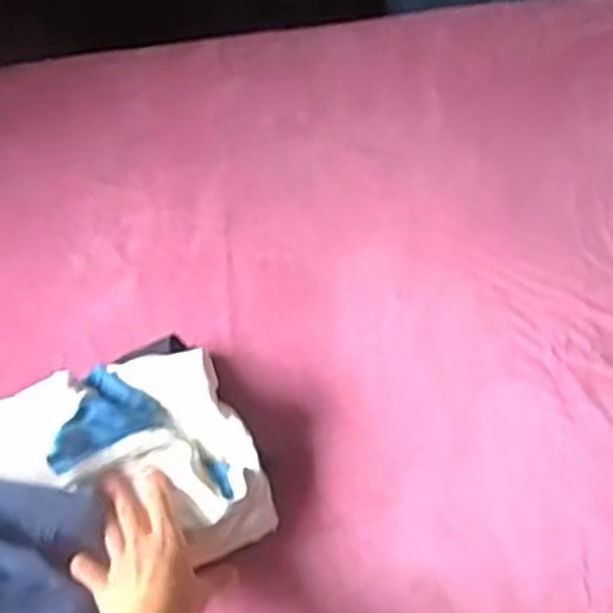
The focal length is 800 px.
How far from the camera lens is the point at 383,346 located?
2.579 feet

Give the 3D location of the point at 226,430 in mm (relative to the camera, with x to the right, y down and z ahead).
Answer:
(-66, 106, 693)

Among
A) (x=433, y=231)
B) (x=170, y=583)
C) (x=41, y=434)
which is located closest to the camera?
(x=170, y=583)

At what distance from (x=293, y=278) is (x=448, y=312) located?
167 millimetres

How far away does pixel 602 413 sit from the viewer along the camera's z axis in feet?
2.36

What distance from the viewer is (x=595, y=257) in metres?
0.82

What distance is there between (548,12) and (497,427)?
24.14 inches

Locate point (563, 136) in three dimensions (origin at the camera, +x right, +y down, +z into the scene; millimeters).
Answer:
(300, -199, 921)

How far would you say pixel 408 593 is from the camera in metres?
0.65

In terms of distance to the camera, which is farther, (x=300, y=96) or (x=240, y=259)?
(x=300, y=96)

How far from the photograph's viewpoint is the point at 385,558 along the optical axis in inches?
26.50

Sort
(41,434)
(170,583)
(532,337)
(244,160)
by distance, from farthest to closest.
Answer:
(244,160)
(532,337)
(41,434)
(170,583)

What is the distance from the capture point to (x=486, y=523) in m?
0.68

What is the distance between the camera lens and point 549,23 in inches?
40.76

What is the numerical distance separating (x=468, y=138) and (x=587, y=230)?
180 mm

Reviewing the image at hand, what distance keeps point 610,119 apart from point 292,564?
2.067 ft

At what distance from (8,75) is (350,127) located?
18.40 inches

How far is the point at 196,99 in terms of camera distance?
1.04m

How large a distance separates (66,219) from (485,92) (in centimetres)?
50.4

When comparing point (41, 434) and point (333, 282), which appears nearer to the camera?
point (41, 434)

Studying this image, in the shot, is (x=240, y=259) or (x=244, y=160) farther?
(x=244, y=160)

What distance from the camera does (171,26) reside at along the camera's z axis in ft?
4.95

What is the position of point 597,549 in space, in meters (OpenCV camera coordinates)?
(0.250, 0.210, 0.652)
